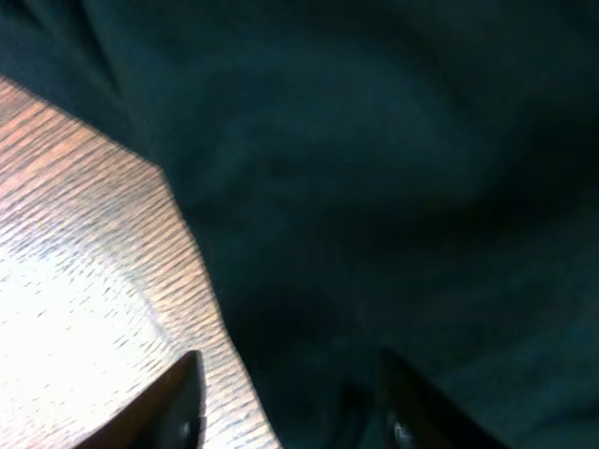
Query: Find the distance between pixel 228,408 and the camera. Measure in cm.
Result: Roughly 13.8 centimetres.
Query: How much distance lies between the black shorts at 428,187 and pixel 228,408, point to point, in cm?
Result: Roughly 10.0 centimetres.
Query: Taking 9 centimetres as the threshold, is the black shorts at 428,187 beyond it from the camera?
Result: Yes.
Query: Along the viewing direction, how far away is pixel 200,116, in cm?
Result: Roughly 11.9 centimetres.
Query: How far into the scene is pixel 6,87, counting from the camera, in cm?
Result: Roughly 12.0 centimetres.
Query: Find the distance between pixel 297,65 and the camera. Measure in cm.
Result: Roughly 11.8 centimetres.
